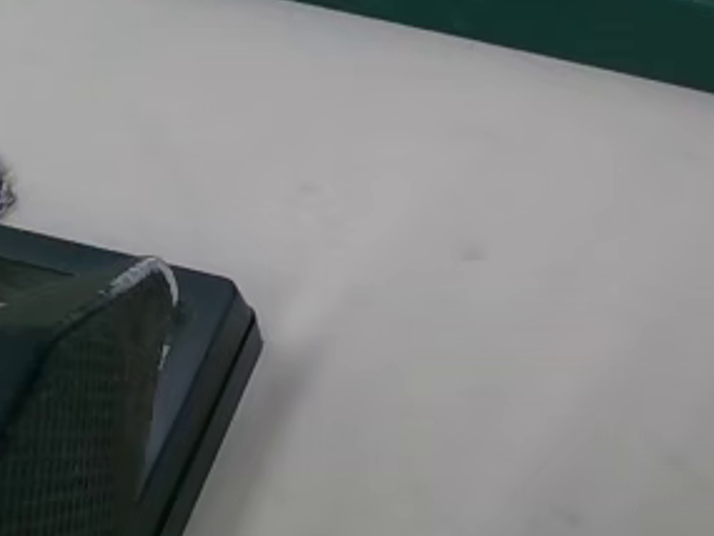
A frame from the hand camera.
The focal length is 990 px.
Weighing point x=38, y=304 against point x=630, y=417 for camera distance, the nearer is point x=38, y=304.
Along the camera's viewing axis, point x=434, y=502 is 15.3 cm out.
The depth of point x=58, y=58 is 21.7 cm.
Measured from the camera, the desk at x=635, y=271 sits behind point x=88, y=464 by 9.2 cm.
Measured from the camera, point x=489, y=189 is 18.5 cm away.
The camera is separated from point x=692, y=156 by 18.4 cm.
